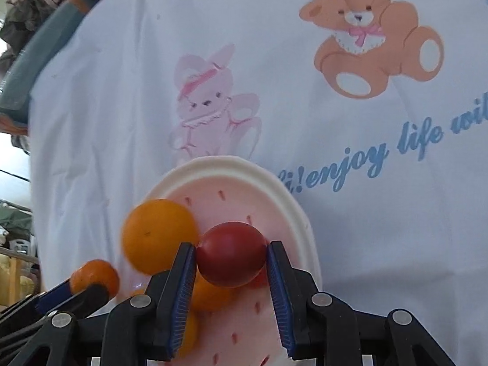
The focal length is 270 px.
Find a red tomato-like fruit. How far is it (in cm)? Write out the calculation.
Location: (231, 252)
Edge pixels: (231, 221), (231, 287)
Apparent size = 287 − 221 = 66 px
True size ≈ 3.1 cm
Distance = focal length × true size ÷ apparent size = 270 × 3.1 ÷ 66 = 12.7 cm
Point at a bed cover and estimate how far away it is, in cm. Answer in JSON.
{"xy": [462, 223], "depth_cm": 10.5}
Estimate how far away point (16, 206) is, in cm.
179.6
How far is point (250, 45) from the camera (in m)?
0.24
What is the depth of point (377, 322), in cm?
6.9
